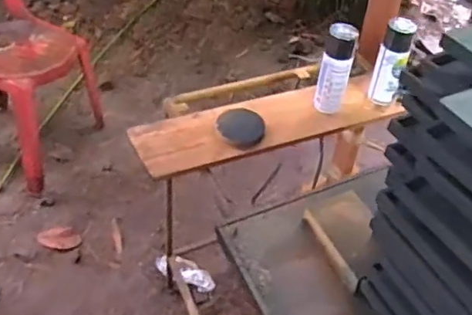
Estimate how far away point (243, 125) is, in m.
1.157
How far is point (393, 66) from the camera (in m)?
1.192
